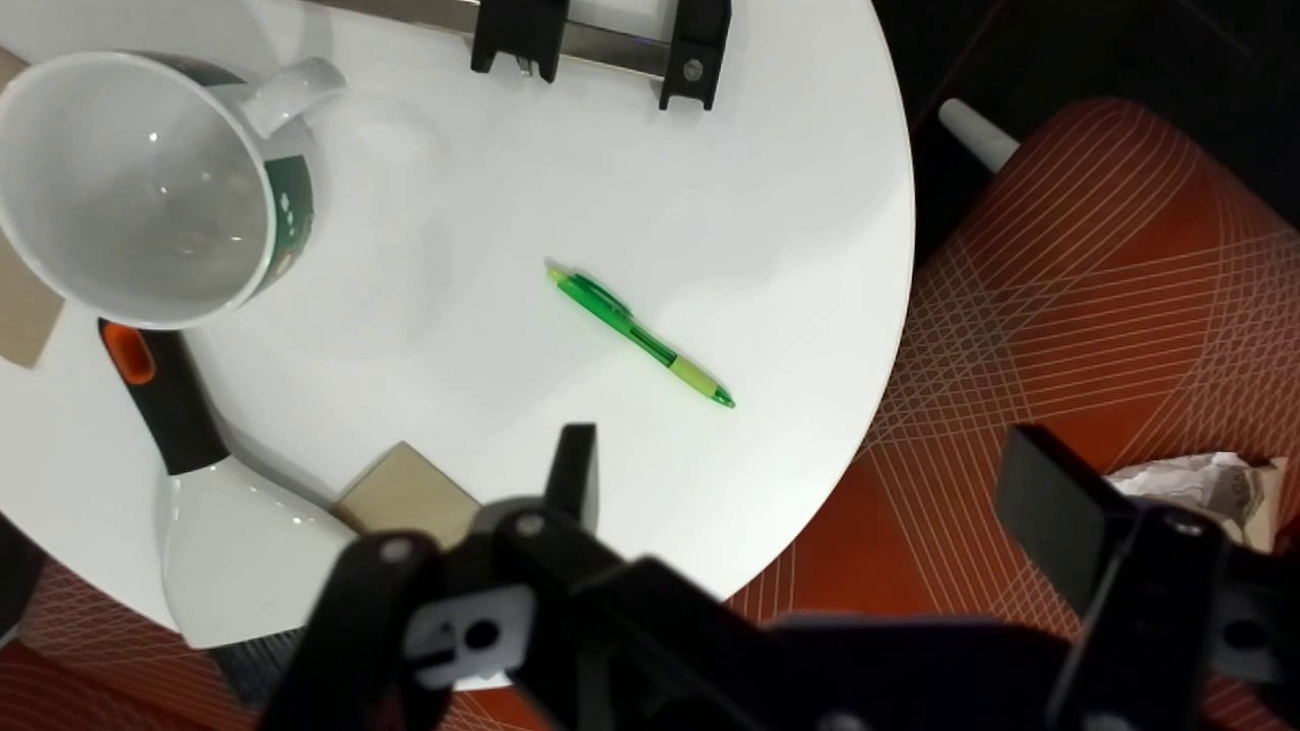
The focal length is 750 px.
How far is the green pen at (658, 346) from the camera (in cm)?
45.0
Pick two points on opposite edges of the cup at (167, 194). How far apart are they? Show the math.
Actual size ≈ 12.0 cm
Edges: (162, 329), (173, 54)
Apparent size = sqrt((173 - 162)^2 + (329 - 54)^2) = 275 px
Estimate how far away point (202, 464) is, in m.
0.445
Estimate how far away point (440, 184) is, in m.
0.407
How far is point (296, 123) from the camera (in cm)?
37.0
